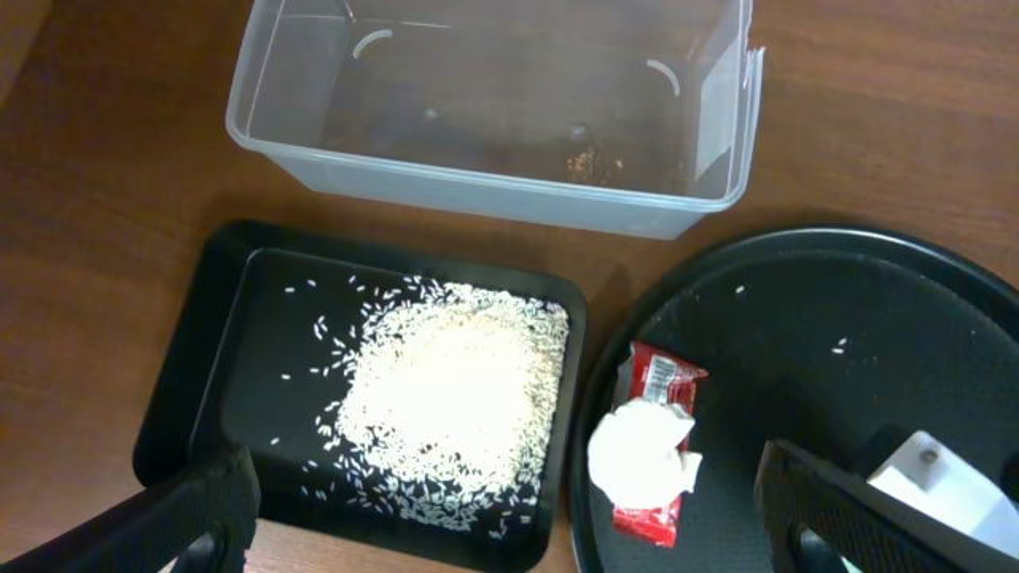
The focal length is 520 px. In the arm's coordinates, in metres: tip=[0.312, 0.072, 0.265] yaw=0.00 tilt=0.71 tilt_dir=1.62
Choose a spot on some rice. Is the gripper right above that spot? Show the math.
Rice: pixel (448, 382)
Going straight down, the gripper lands at: (525, 434)
Gap right in the image ≈ -0.055 m
Gap up in the image ≈ 0.035 m
Image right, in the arm's axes = (cos(yaw), sin(yaw)) = (cos(0.00), sin(0.00)) = (1.000, 0.000)
Image up, in the arm's axes = (-sin(yaw), cos(yaw)) = (0.000, 1.000)
Move = gap right × image right + gap up × image up = -0.055 × (1.000, 0.000) + 0.035 × (0.000, 1.000) = (-0.055, 0.035) m
New position = tip + move = (0.312, 0.072) + (-0.055, 0.035) = (0.257, 0.107) m
Length of the move = √((-0.055)² + 0.035²) = 0.065 m
Lined up (within 0.02 m)? 0.065 ≥ 0.02, so no
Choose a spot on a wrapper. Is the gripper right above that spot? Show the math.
Wrapper: pixel (664, 379)
Going straight down, the gripper lands at: (525, 434)
Gap right in the image ≈ 0.089 m
Gap up in the image ≈ 0.035 m
Image right, in the arm's axes = (cos(yaw), sin(yaw)) = (cos(0.00), sin(0.00)) = (1.000, 0.000)
Image up, in the arm's axes = (-sin(yaw), cos(yaw)) = (0.000, 1.000)
Move = gap right × image right + gap up × image up = 0.089 × (1.000, 0.000) + 0.035 × (0.000, 1.000) = (0.089, 0.035) m
New position = tip + move = (0.312, 0.072) + (0.089, 0.035) = (0.401, 0.107) m
Length of the move = √(0.089² + 0.035²) = 0.096 m
Lined up (within 0.02 m)? 0.096 ≥ 0.02, so no
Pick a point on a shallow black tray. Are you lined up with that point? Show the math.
Shallow black tray: pixel (193, 382)
Going straight down, the gripper lands at: (525, 434)
Gap right in the image ≈ -0.234 m
Gap up in the image ≈ 0.032 m
Image right, in the arm's axes = (cos(yaw), sin(yaw)) = (cos(0.00), sin(0.00)) = (1.000, 0.000)
Image up, in the arm's axes = (-sin(yaw), cos(yaw)) = (0.000, 1.000)
Move = gap right × image right + gap up × image up = -0.234 × (1.000, 0.000) + 0.032 × (0.000, 1.000) = (-0.234, 0.032) m
New position = tip + move = (0.312, 0.072) + (-0.234, 0.032) = (0.078, 0.104) m
Length of the move = √((-0.234)² + 0.032²) = 0.236 m
Lined up (within 0.02 m)? 0.236 ≥ 0.02, so no
